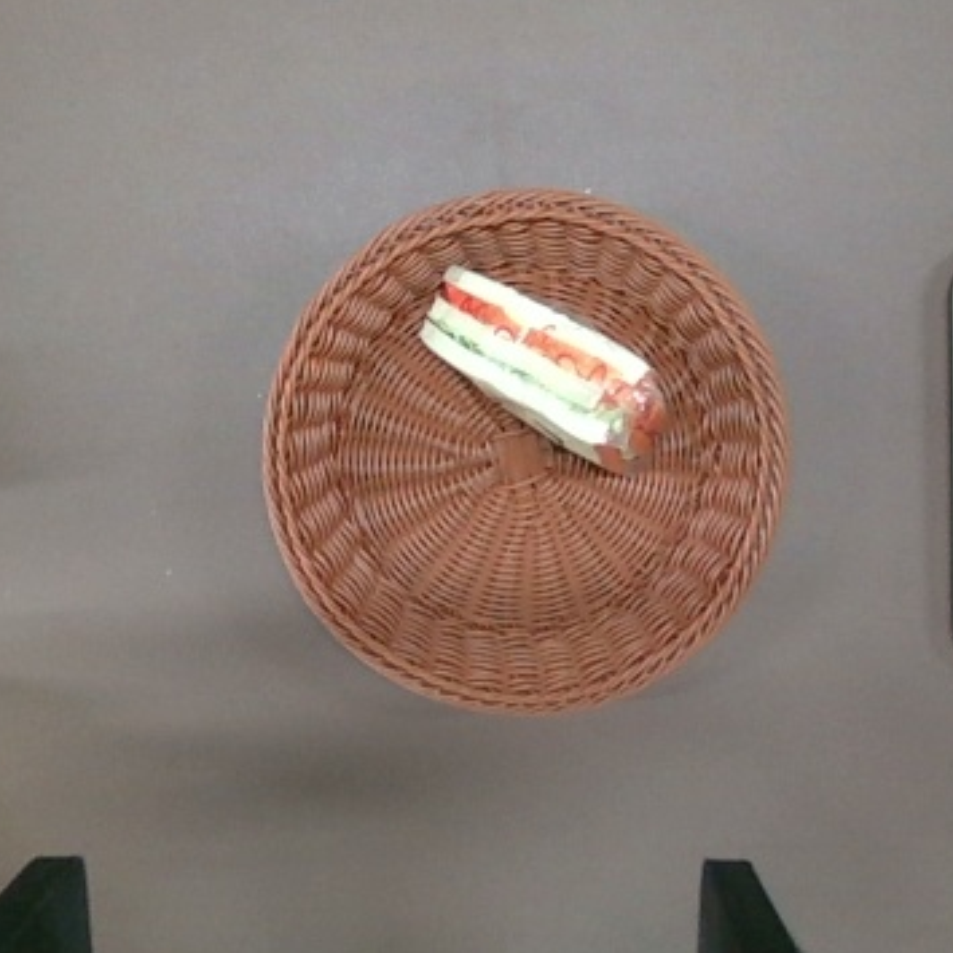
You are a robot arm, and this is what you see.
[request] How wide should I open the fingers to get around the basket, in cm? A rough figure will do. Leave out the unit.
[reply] 29
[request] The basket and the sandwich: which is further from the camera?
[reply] basket
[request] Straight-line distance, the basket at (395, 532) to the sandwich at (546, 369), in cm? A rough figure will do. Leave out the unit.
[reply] 16
